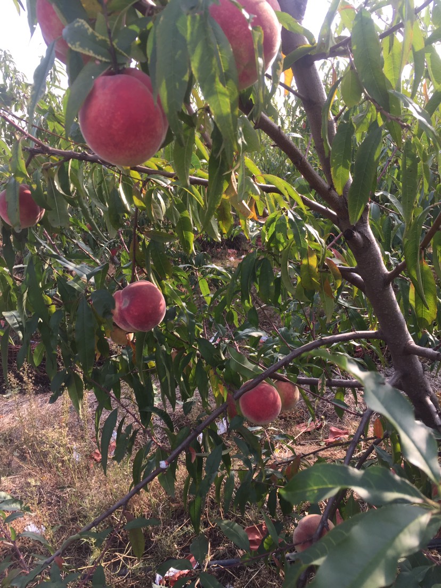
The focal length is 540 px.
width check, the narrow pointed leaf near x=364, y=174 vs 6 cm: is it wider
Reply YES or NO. NO.
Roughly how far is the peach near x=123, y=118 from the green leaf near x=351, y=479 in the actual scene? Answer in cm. Approx. 36.2 cm.
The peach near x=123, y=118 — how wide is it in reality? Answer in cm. Approx. 7.8 cm.
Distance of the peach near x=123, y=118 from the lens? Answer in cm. Approx. 49.5 cm.
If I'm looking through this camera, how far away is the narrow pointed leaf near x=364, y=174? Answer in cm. Approx. 65.9 cm.
